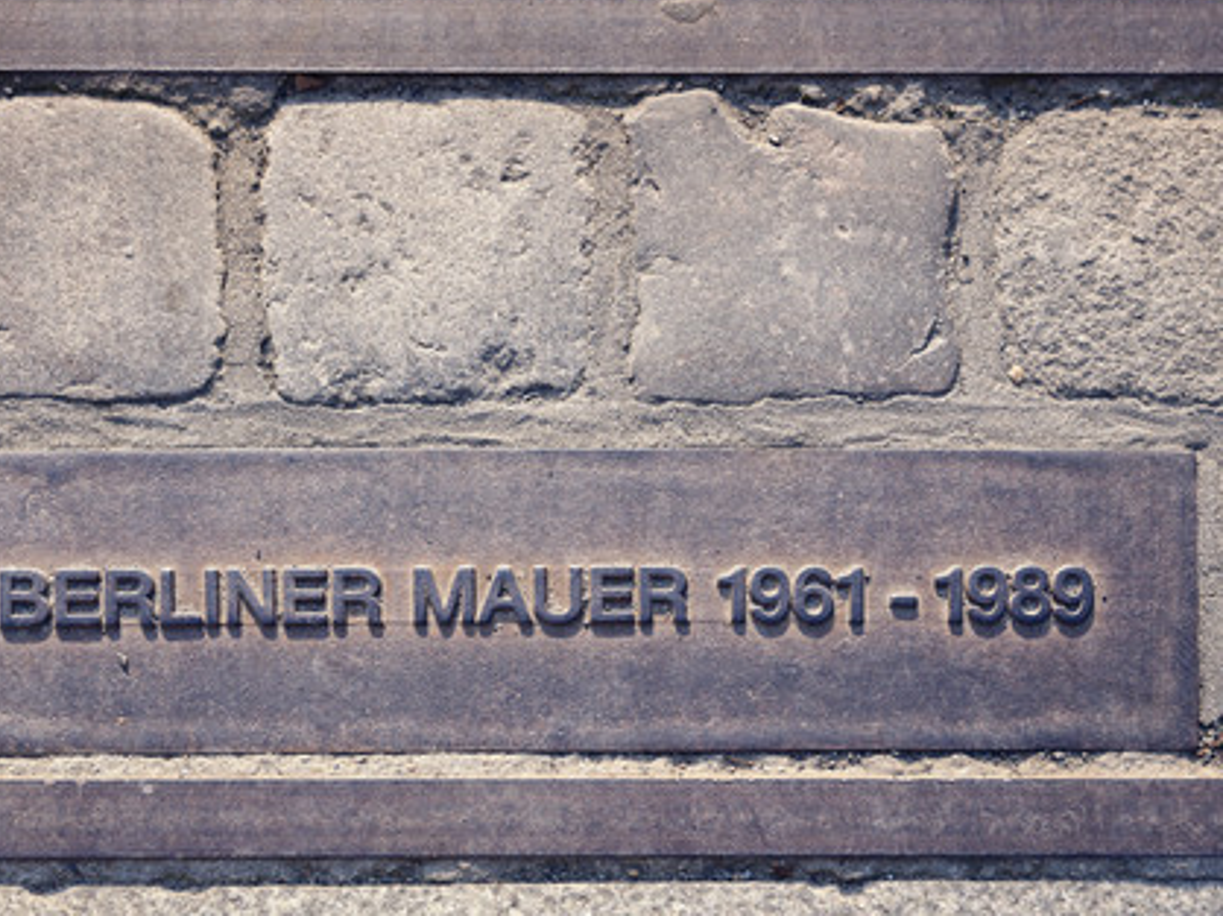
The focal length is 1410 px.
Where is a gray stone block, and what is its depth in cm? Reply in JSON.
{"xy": [788, 253], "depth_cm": 68.4}
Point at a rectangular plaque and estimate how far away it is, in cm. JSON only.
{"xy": [539, 601], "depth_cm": 68.7}
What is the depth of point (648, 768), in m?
0.69
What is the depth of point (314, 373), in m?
0.68
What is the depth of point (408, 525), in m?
0.69
